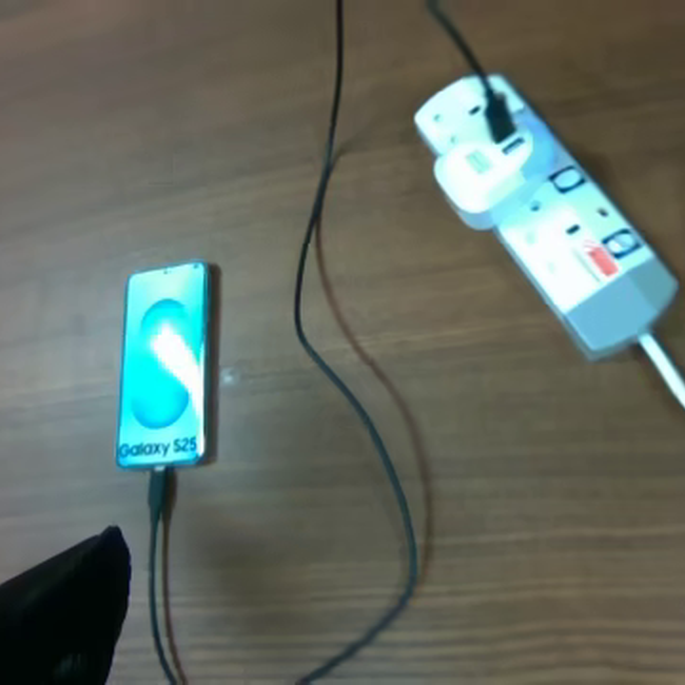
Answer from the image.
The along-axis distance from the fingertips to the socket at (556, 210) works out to 30.4 cm.
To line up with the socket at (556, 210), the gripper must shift right.
